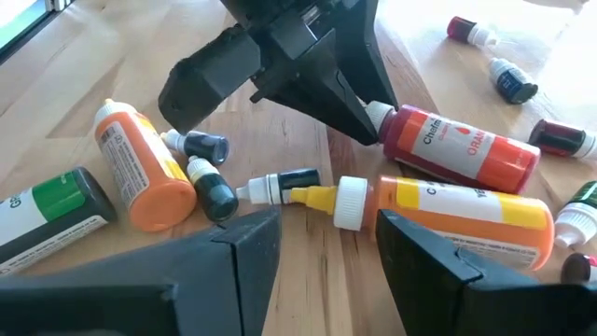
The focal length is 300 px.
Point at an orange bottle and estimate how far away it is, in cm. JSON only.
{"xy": [159, 195], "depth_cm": 15.4}
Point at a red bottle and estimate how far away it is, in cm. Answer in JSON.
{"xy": [473, 158], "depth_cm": 15.8}
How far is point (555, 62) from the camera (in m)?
0.271
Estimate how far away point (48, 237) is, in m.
0.148
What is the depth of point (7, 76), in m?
0.284
